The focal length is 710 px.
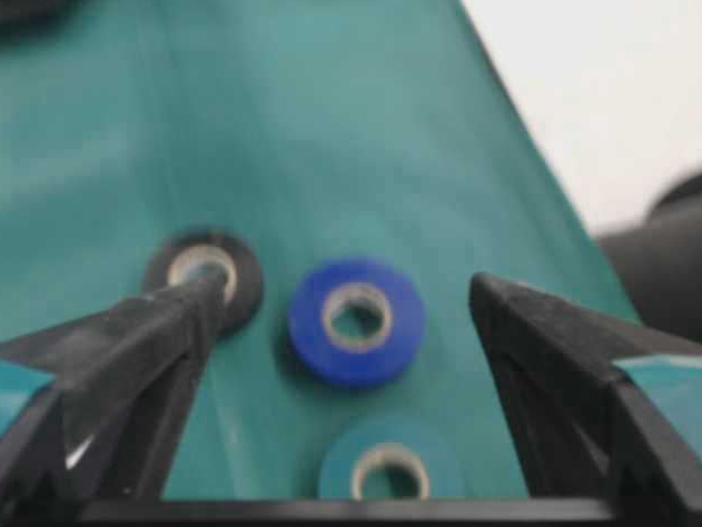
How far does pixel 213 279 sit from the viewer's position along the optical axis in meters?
0.156

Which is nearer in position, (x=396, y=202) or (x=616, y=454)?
(x=616, y=454)

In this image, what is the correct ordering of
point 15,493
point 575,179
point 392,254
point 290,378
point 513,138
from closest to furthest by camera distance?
1. point 15,493
2. point 290,378
3. point 392,254
4. point 513,138
5. point 575,179

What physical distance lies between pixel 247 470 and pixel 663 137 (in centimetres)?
125.9

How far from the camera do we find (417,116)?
47.4cm

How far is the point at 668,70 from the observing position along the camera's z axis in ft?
4.789

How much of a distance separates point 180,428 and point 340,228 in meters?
0.304

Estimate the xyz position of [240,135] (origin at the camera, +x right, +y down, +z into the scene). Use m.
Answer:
(-0.072, -0.084, 0.464)

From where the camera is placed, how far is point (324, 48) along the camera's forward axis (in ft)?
1.639

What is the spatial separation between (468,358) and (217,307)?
0.861 ft

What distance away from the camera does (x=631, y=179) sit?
134.2cm

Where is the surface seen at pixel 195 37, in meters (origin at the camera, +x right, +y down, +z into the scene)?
(-0.110, -0.160, 0.500)

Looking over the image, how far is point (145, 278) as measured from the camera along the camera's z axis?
0.402 meters

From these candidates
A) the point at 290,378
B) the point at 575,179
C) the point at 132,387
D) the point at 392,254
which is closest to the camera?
the point at 132,387

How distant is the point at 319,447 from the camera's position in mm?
379

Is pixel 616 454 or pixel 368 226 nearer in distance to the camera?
pixel 616 454

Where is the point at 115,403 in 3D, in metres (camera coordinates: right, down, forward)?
(-0.035, 0.021, 0.104)

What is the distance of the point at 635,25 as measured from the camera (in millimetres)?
1517

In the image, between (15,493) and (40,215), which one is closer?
(15,493)

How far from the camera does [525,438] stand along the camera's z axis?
0.135 metres

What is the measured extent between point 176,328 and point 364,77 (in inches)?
15.20

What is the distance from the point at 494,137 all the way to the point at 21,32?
340 millimetres

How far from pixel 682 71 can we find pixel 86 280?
1.396 metres
